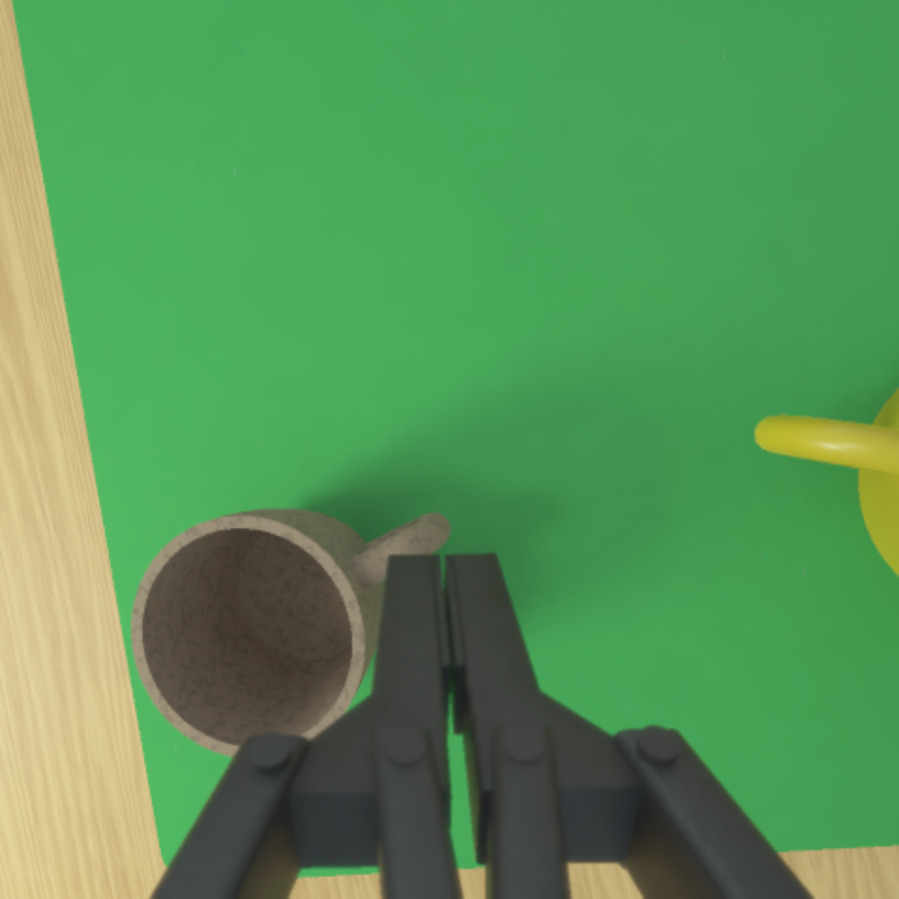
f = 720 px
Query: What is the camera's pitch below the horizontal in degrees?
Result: approx. 83 degrees
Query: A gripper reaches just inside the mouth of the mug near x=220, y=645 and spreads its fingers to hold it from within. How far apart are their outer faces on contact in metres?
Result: approx. 0.063m
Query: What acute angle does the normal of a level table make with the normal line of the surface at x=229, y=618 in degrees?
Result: approx. 79 degrees
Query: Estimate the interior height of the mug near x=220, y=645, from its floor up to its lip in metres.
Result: approx. 0.056m
